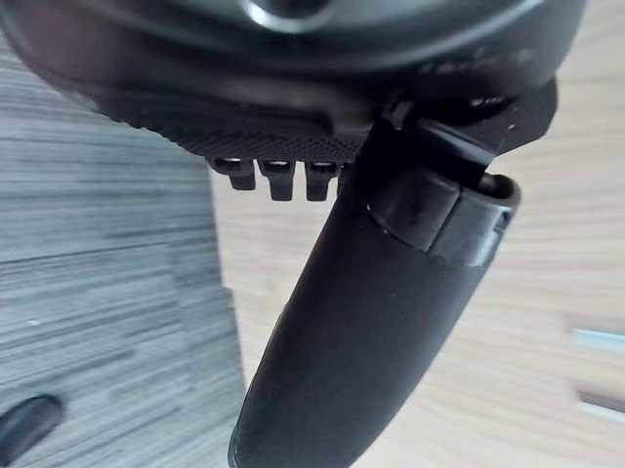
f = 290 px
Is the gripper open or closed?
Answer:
It isn't clear from this view whether the gripper is open or closed.
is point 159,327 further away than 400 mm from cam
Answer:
yep
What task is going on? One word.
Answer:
Unclear
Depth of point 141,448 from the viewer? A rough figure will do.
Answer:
566 mm
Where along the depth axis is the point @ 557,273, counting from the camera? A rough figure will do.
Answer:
217 mm
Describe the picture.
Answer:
A black device with a thick, rounded bar and a row of small prongs fills the foreground, with a grey streaked surface and a pale wood-grain surface blurred behind it.
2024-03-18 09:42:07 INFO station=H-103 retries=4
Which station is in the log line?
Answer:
The station is H-103.
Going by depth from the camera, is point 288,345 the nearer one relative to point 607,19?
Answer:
yep
